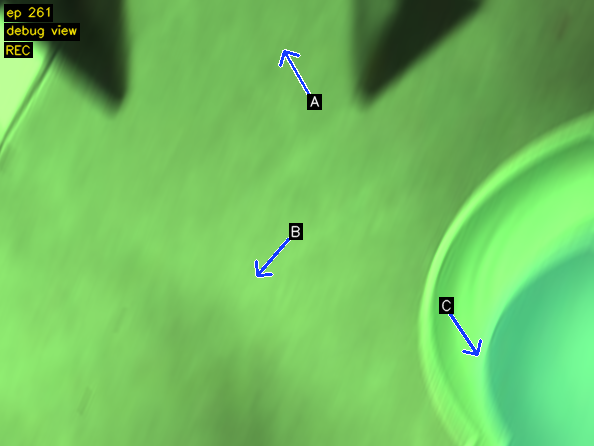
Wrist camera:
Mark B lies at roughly 40 centimeters from the camera.
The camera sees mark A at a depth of 34 centimeters.
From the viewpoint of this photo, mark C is 32 centimeters away.
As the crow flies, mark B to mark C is 12 centimeters.
